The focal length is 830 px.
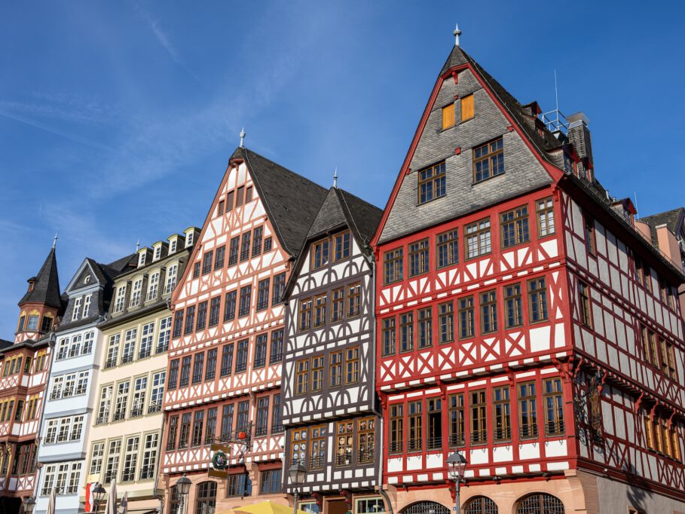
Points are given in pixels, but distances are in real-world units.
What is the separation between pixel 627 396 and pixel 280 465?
507 inches

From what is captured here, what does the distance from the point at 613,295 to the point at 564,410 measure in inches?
237

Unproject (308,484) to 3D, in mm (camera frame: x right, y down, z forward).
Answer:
(-1197, 8040, 29211)

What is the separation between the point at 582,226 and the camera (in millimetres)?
25739

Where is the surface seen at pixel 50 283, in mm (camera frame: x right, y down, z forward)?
(-17679, 1576, 50099)

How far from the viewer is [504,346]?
80.0 feet

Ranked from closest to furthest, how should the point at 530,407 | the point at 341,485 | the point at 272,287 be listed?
the point at 530,407 → the point at 341,485 → the point at 272,287

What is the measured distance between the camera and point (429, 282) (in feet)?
90.0

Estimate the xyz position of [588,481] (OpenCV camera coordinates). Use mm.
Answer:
(6611, 6054, 22343)

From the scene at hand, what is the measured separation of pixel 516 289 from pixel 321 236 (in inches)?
380

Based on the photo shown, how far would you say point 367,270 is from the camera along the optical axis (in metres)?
29.9

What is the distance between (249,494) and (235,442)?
2.09 meters

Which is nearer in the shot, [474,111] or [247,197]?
[474,111]

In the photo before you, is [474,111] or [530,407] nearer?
[530,407]

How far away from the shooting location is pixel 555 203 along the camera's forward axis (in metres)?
24.8

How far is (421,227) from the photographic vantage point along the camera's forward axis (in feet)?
92.6

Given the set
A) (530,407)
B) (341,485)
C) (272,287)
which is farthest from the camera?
(272,287)

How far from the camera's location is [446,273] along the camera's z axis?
27.0m

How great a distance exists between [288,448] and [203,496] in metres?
6.00

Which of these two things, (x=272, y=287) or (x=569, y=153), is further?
(x=272, y=287)

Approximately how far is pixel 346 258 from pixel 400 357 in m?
5.17

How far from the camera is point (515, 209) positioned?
25.7m

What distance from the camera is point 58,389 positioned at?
145ft
